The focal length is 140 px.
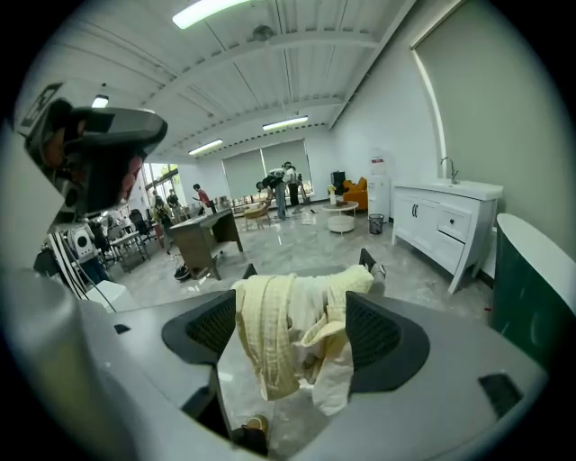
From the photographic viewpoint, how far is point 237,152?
470.8cm

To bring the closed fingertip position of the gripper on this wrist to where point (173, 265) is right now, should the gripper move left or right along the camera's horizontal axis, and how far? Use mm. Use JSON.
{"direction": "left", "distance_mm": 2179}

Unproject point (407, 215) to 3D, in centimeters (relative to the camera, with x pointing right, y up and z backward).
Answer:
(126.1, 13.1, -115.9)

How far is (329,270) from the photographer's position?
706 millimetres

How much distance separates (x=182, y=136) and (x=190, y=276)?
3.653 metres

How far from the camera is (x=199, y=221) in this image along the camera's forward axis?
1338mm

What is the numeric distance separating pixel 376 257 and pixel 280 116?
4099 mm

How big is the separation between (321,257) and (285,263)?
1.462ft

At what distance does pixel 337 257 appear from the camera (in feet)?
5.102

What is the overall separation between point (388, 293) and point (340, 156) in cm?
447.3

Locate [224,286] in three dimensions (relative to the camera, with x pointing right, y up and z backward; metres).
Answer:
(-0.710, -0.664, -1.389)

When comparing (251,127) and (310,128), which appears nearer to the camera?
(251,127)

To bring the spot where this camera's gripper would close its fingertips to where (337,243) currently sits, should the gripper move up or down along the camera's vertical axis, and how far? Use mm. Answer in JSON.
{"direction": "down", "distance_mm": 167}

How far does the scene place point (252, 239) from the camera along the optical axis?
264.1 centimetres

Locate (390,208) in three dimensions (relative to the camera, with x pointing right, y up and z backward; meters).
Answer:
(1.822, 0.348, -2.070)

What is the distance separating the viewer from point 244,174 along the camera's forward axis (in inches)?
196.51

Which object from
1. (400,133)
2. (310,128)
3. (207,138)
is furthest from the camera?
(310,128)

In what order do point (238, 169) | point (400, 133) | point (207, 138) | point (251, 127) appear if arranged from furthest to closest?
point (238, 169) → point (251, 127) → point (207, 138) → point (400, 133)

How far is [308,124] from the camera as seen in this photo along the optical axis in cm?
403.2

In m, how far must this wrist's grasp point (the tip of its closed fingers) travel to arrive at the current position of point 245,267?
1.753

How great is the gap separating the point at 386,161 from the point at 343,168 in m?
2.451

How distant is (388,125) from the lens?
5.160 feet

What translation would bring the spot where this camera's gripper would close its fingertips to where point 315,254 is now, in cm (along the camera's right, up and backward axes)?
(36.7, -28.6, -160.7)

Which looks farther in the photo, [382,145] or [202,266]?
[382,145]

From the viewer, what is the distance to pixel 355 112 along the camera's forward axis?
2337mm

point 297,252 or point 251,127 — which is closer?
point 297,252

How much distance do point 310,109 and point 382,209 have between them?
3210 mm
